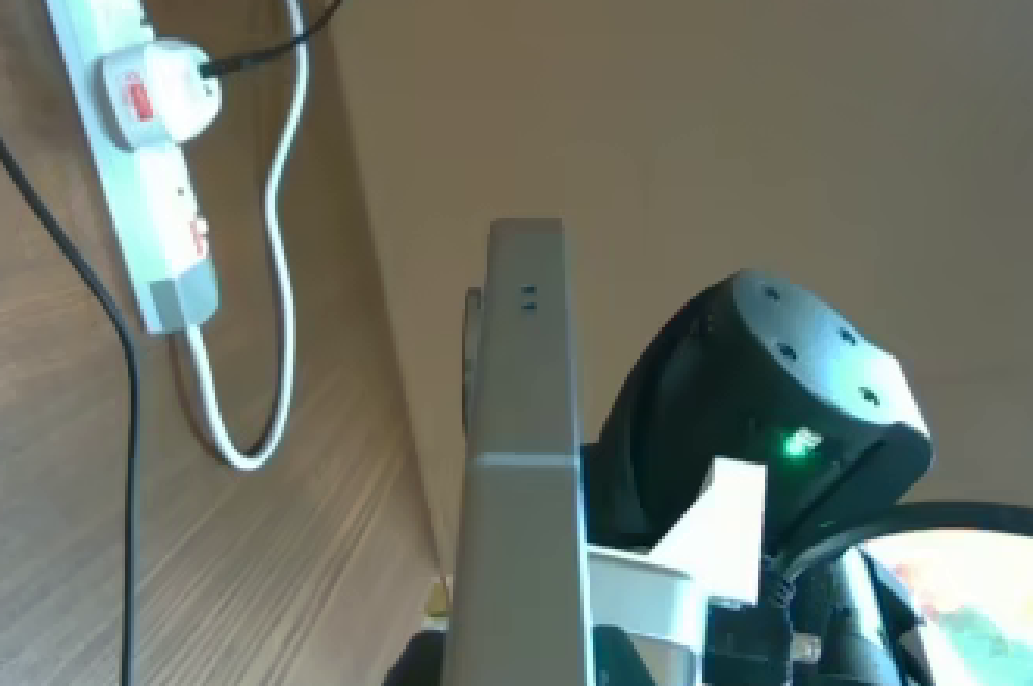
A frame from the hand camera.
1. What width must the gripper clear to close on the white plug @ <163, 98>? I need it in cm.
5.1
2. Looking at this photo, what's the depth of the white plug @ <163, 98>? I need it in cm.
48.2
